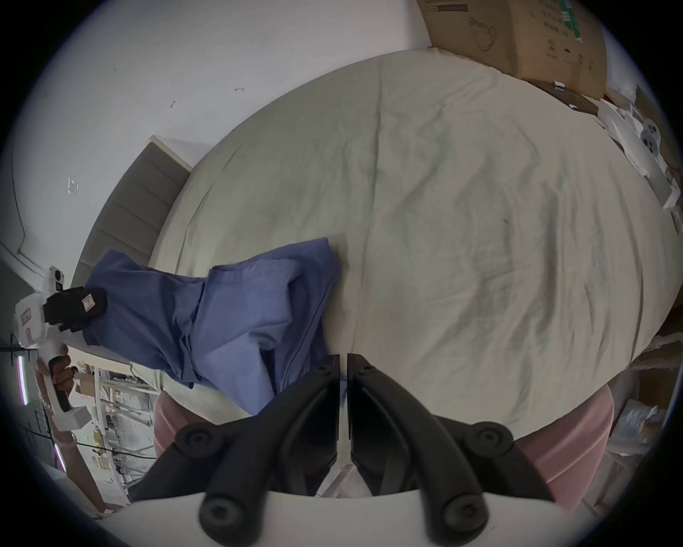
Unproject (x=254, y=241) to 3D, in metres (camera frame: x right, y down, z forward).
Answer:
(-0.126, -0.046, 0.275)

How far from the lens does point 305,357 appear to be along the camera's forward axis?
0.515 feet

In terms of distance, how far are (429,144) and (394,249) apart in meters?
0.16

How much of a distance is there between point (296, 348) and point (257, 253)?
158 mm

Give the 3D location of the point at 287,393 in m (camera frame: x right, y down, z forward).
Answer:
(-0.021, 0.048, 0.070)

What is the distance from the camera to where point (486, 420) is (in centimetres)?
10.0

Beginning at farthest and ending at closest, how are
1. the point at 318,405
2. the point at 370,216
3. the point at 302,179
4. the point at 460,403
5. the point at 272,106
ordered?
the point at 272,106 → the point at 302,179 → the point at 370,216 → the point at 460,403 → the point at 318,405

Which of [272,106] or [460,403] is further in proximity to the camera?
[272,106]

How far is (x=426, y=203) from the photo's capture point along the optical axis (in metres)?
0.18

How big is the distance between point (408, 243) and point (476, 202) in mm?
85

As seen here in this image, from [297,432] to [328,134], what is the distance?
404mm

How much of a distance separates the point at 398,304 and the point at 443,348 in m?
0.05

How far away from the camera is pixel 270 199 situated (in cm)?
30.1

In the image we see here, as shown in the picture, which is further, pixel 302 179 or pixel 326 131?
pixel 326 131

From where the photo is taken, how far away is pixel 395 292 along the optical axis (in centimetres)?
16.8

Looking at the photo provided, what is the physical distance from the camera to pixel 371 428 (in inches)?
2.72

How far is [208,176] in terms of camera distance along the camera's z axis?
0.57 metres

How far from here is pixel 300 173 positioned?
0.29 metres

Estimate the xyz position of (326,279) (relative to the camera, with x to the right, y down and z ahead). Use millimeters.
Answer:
(-13, 5, 181)

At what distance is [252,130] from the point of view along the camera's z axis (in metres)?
0.57

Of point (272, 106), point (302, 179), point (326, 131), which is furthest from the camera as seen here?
point (272, 106)

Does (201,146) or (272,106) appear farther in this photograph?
(201,146)

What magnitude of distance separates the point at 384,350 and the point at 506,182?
213 millimetres
